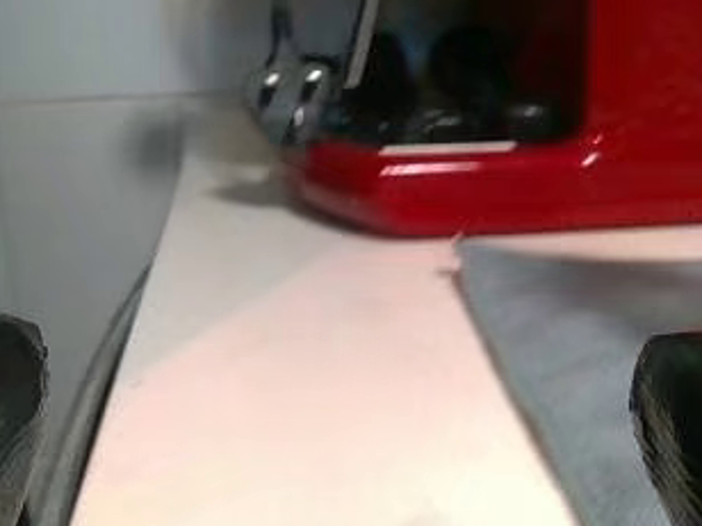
Which sits further from the lens, the point at (74, 235) or the point at (420, 518)? Tell me briefly.
=> The point at (74, 235) is the farther one.
In this picture, how far from the camera is the point at (331, 335)? A rough figure will do. Tell me briefly.
=> 33 cm.
How far from the camera would you say the point at (447, 324) is? A rough figure will do. Tell me briefly.
=> Roughly 33 cm from the viewpoint.
Please tell me the depth of the point at (472, 256) as seen from the camera. A rough figure will do. Tell me briefly.
=> About 37 cm from the camera.
What's the distance from my viewpoint to the point at (650, 114)? A rough figure will do. Tell me briefly.
=> Looks like 43 cm.
Need depth of the point at (495, 39) from the camera. A rough figure will do. Tell me briefly.
=> Close to 53 cm.
